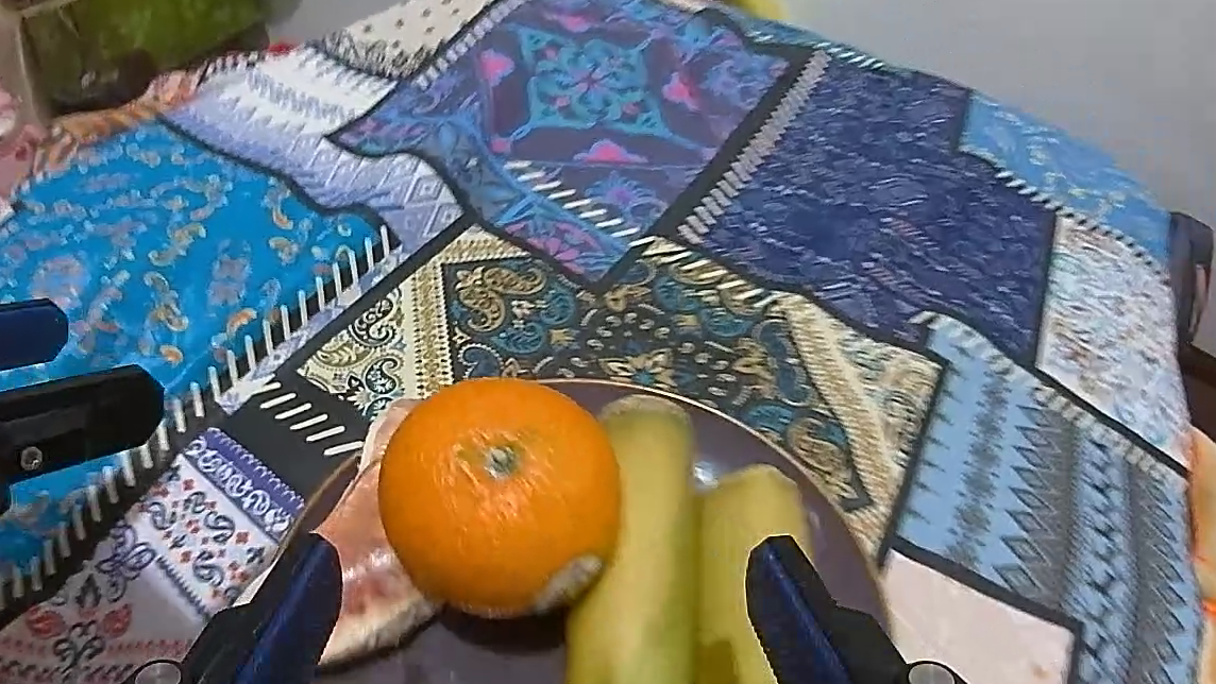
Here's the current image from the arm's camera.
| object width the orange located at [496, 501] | 2.4 inches |
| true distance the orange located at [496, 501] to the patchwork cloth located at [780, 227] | 10.0 inches |
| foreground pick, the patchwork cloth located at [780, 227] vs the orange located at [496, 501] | the orange |
